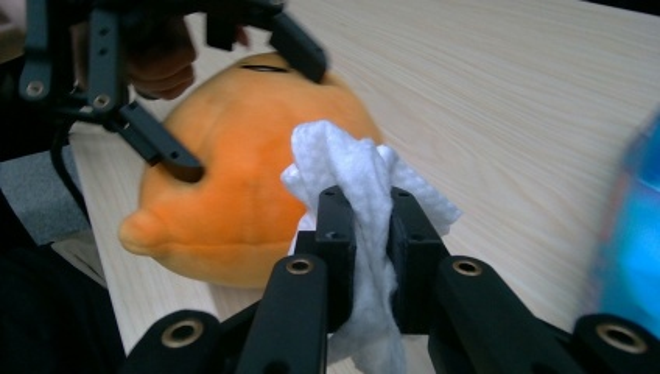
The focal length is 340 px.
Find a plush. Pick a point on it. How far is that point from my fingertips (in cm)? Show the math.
Where the fingertips would meet: pixel (356, 206), depth ≈ 11.2 cm
Plush: pixel (214, 225), depth ≈ 13.9 cm
Forward = object depth - fingertip depth = 13.9 - 11.2 = 2.7 cm
Right of the fingertips ≈ -5.6 cm
Down from the fingertips ≈ 0.9 cm
Distance = √(forward² + right² + down²) = √(2.7² + (-5.6)² + 0.9²) = 6.3 cm
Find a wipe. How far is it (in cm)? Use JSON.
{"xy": [343, 161], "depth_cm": 9.9}
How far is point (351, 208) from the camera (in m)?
0.089
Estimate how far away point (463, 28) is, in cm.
41.0
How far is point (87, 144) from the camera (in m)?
0.309
